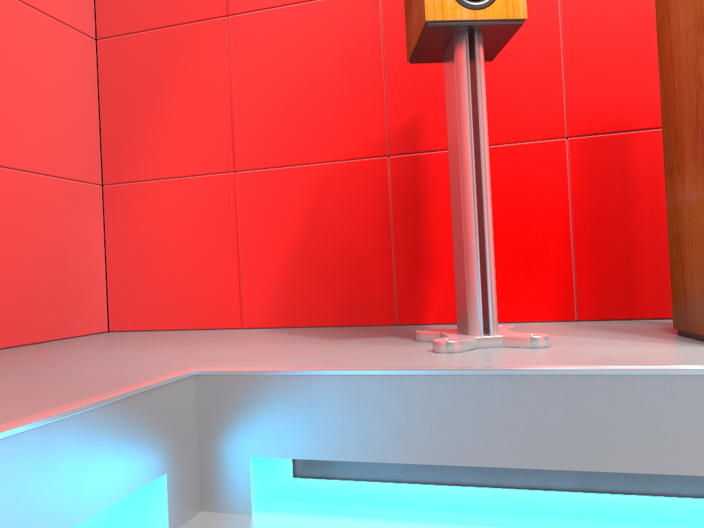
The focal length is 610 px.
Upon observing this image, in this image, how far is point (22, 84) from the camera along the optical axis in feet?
5.80

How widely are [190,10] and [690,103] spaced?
5.01 ft

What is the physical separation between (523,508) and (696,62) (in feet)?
2.81

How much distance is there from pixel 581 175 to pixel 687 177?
1.58 feet

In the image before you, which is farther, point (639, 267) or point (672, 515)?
point (639, 267)

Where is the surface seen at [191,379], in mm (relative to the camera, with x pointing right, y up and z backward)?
(-284, -204, -1080)

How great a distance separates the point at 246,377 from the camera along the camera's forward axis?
106cm

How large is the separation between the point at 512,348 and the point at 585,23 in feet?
3.24

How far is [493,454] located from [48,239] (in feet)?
4.88

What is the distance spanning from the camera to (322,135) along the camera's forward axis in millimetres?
1857

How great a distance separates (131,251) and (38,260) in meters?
0.31

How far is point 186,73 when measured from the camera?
78.3 inches

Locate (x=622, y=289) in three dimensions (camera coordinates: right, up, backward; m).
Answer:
(0.72, -0.07, -1.62)

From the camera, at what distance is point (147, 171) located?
6.66 ft

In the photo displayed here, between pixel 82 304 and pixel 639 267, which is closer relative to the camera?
pixel 639 267

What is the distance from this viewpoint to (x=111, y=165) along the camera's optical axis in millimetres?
2069

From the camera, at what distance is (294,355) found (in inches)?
48.9

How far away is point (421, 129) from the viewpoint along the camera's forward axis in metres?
1.77

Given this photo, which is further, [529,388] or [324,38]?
[324,38]

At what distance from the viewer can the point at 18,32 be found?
1.77 meters

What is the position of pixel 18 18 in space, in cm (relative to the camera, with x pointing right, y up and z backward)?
(-97, 71, -177)

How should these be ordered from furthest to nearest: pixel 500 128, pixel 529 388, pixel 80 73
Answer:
1. pixel 80 73
2. pixel 500 128
3. pixel 529 388

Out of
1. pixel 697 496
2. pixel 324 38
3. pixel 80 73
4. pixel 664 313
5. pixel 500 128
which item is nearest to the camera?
pixel 697 496
